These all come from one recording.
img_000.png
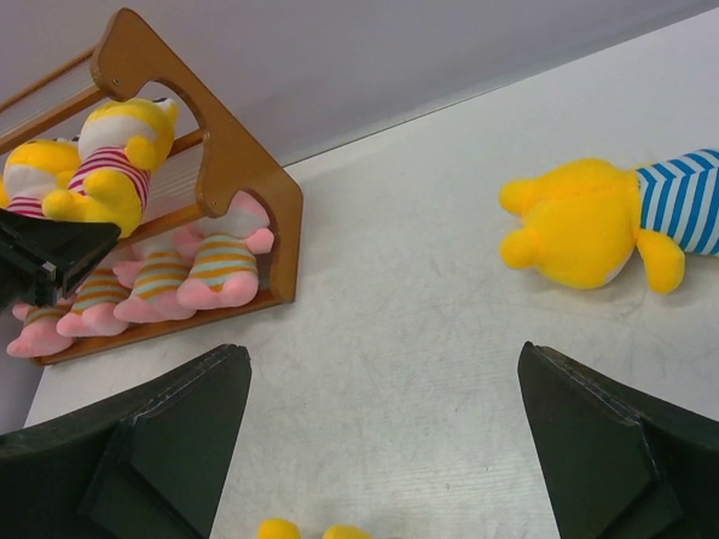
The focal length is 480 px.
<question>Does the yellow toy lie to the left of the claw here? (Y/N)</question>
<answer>N.</answer>
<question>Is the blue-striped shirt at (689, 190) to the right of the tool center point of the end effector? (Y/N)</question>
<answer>Y.</answer>
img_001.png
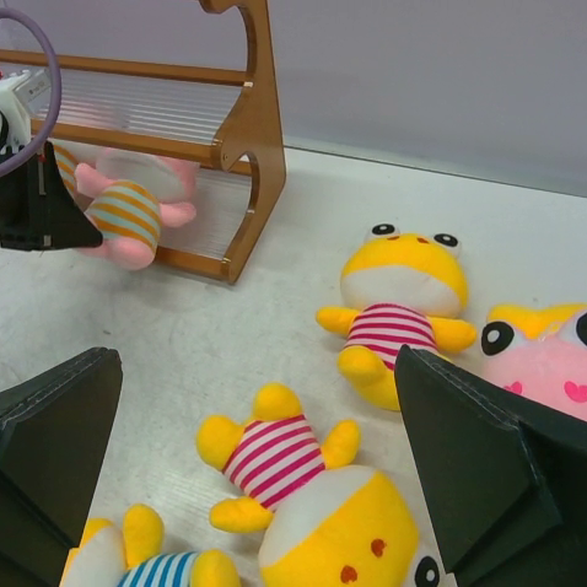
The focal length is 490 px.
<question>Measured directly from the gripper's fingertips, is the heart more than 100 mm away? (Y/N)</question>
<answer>Y.</answer>
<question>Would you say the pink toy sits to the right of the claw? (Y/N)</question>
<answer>Y.</answer>
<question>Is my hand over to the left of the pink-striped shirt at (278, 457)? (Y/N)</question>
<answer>Y.</answer>
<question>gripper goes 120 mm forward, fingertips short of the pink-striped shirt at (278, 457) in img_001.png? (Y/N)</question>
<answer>N.</answer>
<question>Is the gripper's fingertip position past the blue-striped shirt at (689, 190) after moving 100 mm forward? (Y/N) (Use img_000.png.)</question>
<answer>N.</answer>
